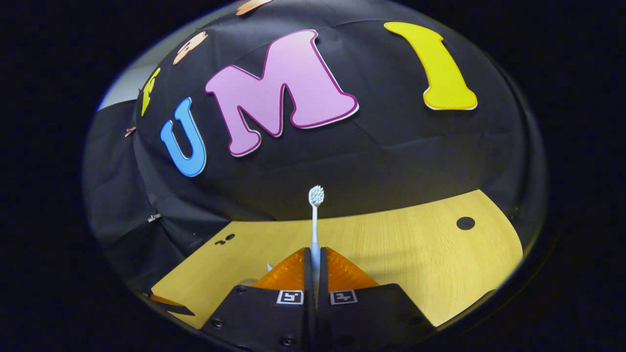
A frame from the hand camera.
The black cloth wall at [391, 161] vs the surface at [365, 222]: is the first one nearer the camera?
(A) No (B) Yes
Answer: (B)
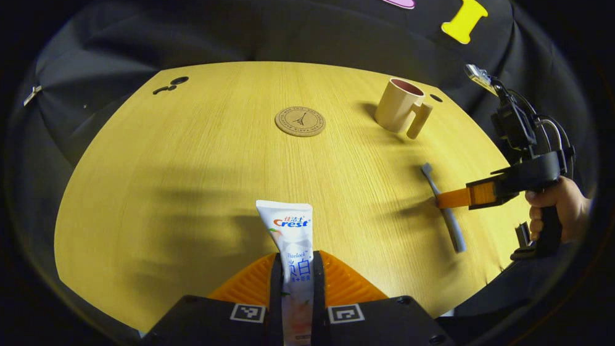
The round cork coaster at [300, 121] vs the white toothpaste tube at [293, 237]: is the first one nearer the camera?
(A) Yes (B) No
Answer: (B)
